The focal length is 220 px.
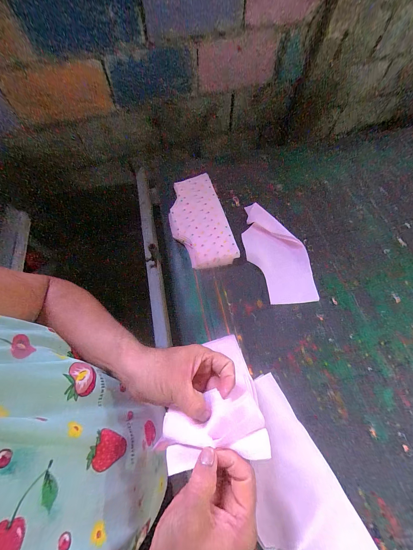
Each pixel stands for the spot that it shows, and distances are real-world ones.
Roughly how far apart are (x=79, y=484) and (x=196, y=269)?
1.392ft

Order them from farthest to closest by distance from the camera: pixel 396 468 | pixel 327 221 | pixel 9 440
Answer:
pixel 327 221
pixel 396 468
pixel 9 440

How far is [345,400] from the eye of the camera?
0.449m

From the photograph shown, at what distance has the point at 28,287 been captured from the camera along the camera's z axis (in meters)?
0.318

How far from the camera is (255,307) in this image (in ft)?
1.743

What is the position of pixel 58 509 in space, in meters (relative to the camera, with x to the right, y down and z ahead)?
(-0.134, 0.212, 0.197)

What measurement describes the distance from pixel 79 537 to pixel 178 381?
0.156m

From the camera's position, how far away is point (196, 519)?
19.3cm

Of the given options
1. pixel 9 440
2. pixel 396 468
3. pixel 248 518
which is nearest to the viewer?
pixel 9 440

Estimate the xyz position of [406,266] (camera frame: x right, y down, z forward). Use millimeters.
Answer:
(546, -24, 595)

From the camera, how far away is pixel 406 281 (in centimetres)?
57.3

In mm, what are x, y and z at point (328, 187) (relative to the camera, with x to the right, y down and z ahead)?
(386, -276, 687)

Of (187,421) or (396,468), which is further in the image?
(396,468)

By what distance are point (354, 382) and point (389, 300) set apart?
9.23 inches

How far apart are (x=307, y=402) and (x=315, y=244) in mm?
404

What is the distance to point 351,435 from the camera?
1.391 ft

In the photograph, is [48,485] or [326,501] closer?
[48,485]

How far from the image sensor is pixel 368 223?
2.042ft

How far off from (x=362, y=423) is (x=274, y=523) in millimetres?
241

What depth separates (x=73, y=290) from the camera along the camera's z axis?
1.197 feet

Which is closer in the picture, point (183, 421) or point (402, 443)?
point (183, 421)

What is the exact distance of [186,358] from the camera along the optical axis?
0.276 metres

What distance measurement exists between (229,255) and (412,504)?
1.880ft
